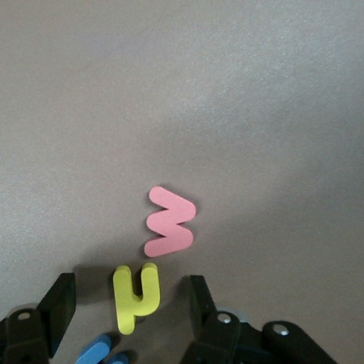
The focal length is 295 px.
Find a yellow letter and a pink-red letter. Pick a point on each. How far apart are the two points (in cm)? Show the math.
Yellow letter: pixel (135, 297), depth ≈ 15.3 cm
Pink-red letter: pixel (170, 221), depth ≈ 14.7 cm
Difference in the image plane ≈ 4.4 cm
Depth difference = 15.3 - 14.7 = 0.6 cm
Total distance = √(difference in the image plane² + depth difference²) = √(4.4² + 0.6²) = 4.4 cm
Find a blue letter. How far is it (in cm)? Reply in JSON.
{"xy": [96, 352], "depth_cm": 15.0}
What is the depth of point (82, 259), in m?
0.157
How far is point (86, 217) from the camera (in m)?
0.156
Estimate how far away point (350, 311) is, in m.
0.156
